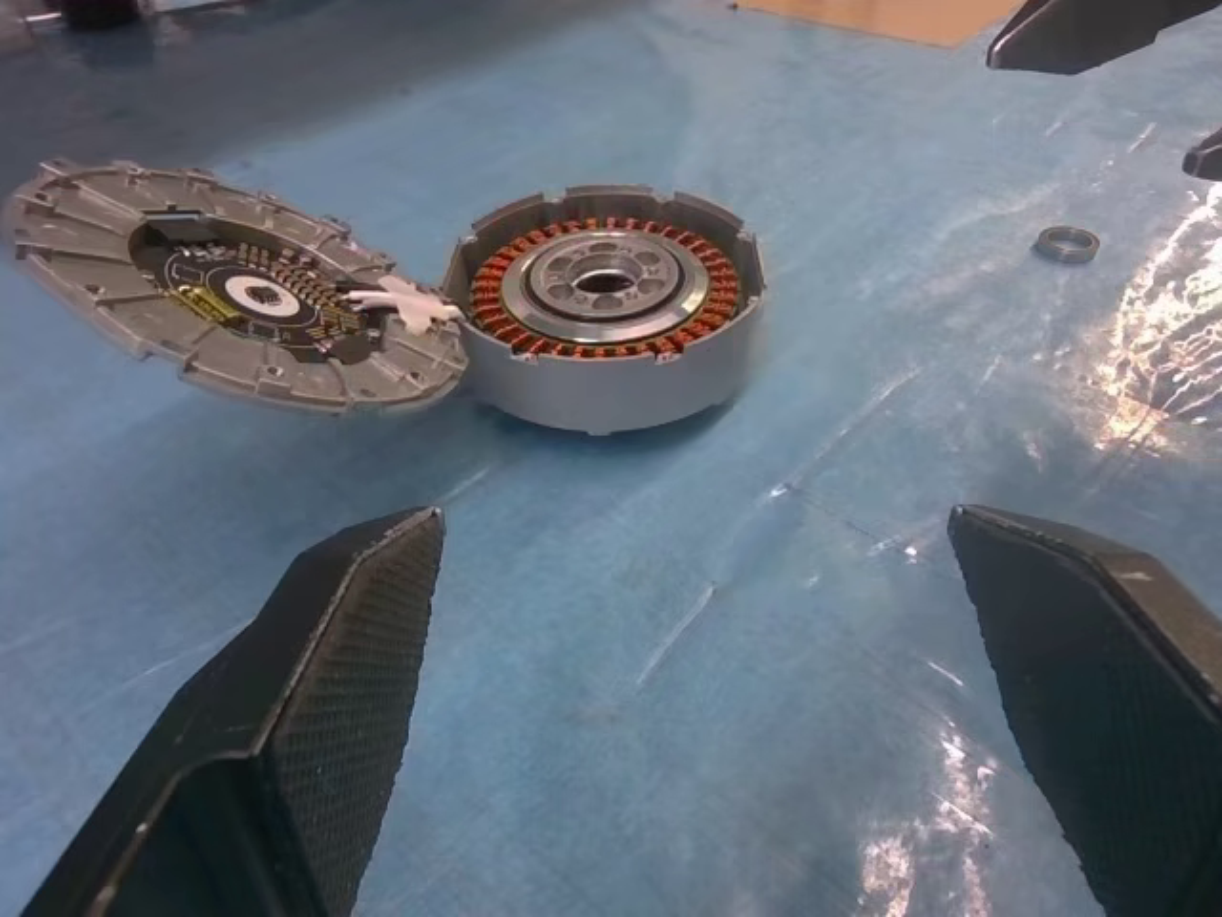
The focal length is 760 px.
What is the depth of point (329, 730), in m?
0.068
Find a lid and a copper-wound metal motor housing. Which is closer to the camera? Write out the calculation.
Lid: pixel (193, 268), depth ~ 16.1 cm
Copper-wound metal motor housing: pixel (608, 297), depth ~ 20.7 cm
Compare the depths: 16.1 < 20.7
Closer: lid
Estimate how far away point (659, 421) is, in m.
0.202
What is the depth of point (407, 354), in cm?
17.3
